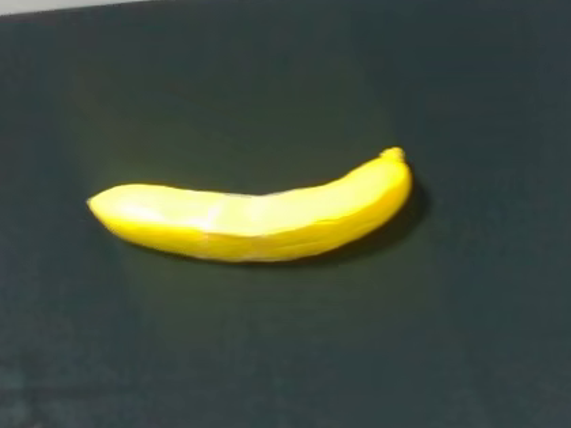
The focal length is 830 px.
**How far off is the spot at pixel column 547, row 416 from whoever took this picture?**
About 39.7 cm

**How far off is the spot at pixel column 498, row 180 from whoever took this picture?**
About 50.7 cm

**How far off is the spot at pixel column 502, row 397 from whoever took this picture?**
About 40.5 cm

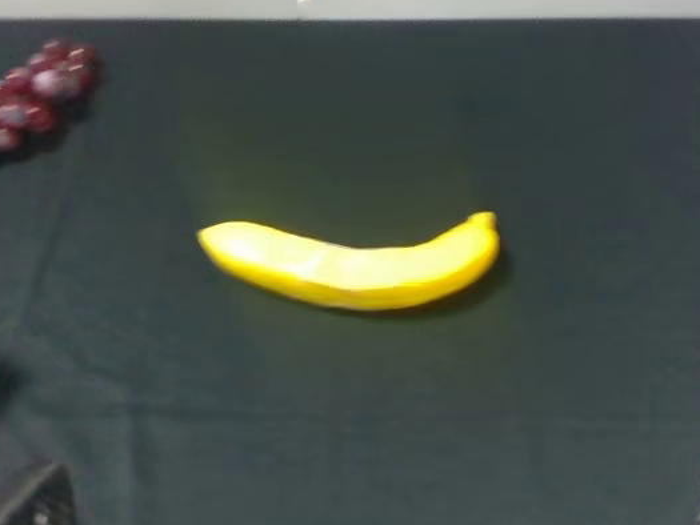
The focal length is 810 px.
**How far off is the spot at pixel column 407, row 69 from whoever took this picture?**
About 64.2 cm

**How far off is the spot at pixel column 680, row 419 from whoever took this picture?**
About 46.7 cm

**How far off is the spot at pixel column 363, row 113 from whoever took this picture?**
About 61.4 cm

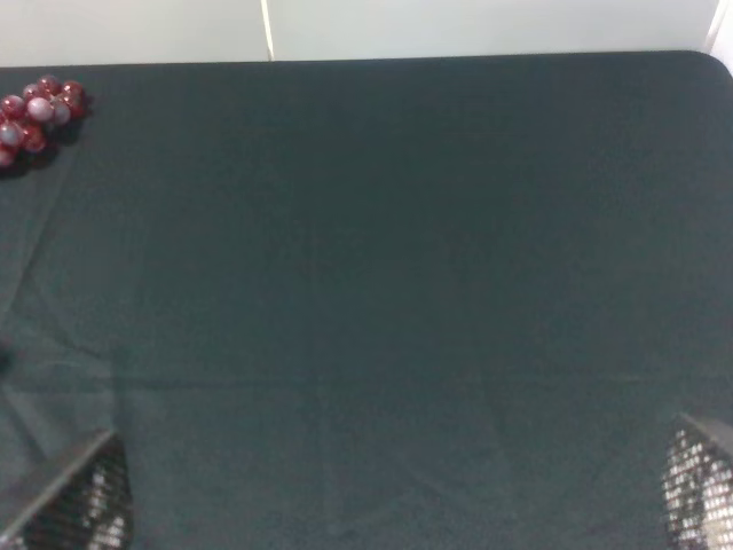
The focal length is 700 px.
**How far off is the spot at pixel column 30, row 312 from whoever took this picture?**
About 45.9 cm

**How far off is the spot at pixel column 365, row 497 from whoever took this picture?**
About 38.2 cm

**How far off is the spot at pixel column 75, row 112 from whoever took this picture?**
About 59.5 cm

